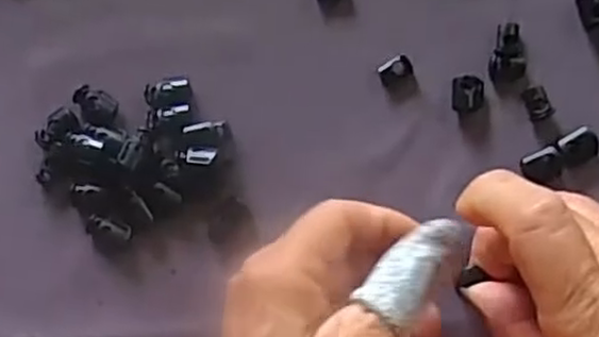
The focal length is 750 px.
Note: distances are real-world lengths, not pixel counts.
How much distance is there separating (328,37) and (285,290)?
0.127 meters

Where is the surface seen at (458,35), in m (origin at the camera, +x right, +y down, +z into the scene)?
(0.067, -0.057, 0.329)

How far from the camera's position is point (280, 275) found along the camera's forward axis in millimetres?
258

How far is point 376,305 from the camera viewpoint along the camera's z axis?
254 mm

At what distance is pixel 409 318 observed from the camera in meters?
0.255

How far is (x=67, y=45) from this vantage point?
0.340m

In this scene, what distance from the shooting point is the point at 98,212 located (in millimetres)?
328

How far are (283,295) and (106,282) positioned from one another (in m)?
0.112

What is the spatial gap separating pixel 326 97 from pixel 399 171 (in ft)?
0.148

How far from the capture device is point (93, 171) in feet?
1.066

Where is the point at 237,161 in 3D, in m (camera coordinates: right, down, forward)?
(-0.028, -0.003, 0.328)

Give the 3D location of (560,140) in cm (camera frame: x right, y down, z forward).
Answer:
(10.5, -1.1, 31.7)

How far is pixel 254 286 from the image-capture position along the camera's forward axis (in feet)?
0.845

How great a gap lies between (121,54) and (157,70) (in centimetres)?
1.9

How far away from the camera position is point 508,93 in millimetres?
324

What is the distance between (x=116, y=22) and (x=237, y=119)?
74 mm

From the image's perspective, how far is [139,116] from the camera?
331 millimetres
